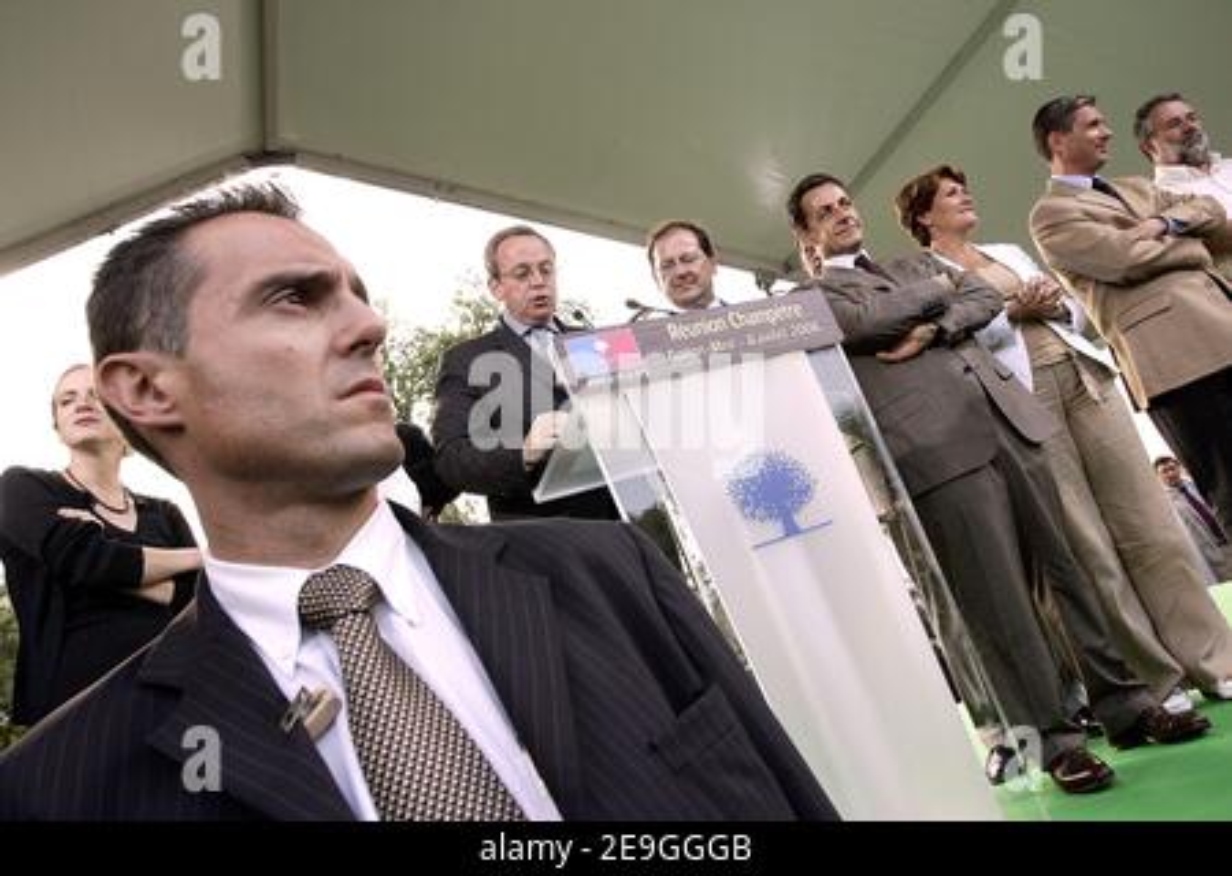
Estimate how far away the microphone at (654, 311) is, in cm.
250.4
